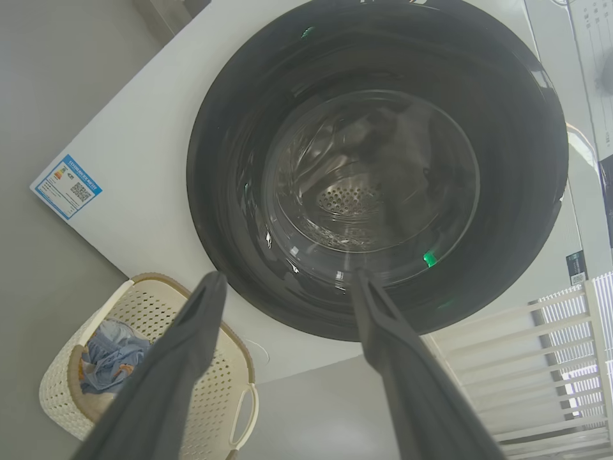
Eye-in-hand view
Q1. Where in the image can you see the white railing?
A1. (527, 377)

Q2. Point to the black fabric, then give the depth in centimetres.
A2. Not in frame

